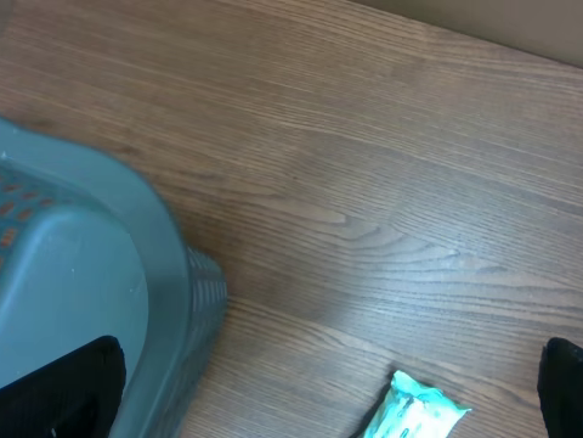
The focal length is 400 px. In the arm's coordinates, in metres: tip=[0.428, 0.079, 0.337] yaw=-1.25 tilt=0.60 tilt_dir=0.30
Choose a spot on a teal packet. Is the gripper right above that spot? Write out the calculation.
Teal packet: pixel (417, 414)
Spot straight below the gripper: (319, 296)
Offset right in the image ~ 0.098 m
Offset up in the image ~ -0.112 m
Image right, in the arm's axes = (cos(yaw), sin(yaw)) = (cos(-1.25), sin(-1.25)) = (0.315, -0.949)
Image up, in the arm's axes = (-sin(yaw), cos(yaw)) = (0.949, 0.315)
Move = offset right * image right + offset up * image up = 0.098 * (0.315, -0.949) + (-0.112) * (0.949, 0.315) = (-0.075, -0.128) m
Target = tip + move = (0.428, 0.079) + (-0.075, -0.128) = (0.353, -0.049) m
Distance to move = sqrt((-0.075)**2 + (-0.128)**2) = 0.148 m
Lined up (within 0.02 m)? 0.148 >= 0.02, so no
